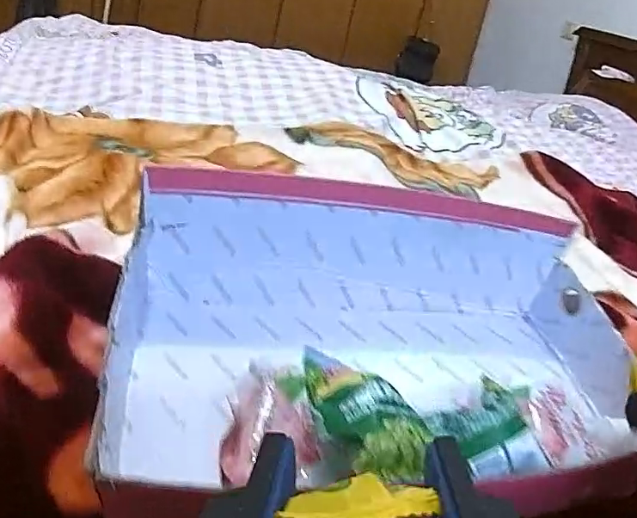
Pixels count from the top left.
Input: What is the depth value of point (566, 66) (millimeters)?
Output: That's 2264 millimeters.
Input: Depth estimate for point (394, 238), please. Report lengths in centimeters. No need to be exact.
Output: Depth: 32 centimeters.
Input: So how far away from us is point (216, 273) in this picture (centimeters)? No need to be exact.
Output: It's roughly 32 centimeters from the lens.
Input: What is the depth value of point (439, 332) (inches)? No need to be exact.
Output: Somewhere near 13 inches.
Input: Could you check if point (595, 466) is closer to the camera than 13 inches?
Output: Yes
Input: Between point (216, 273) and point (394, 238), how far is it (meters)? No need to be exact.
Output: My estimate is 0.11 meters.
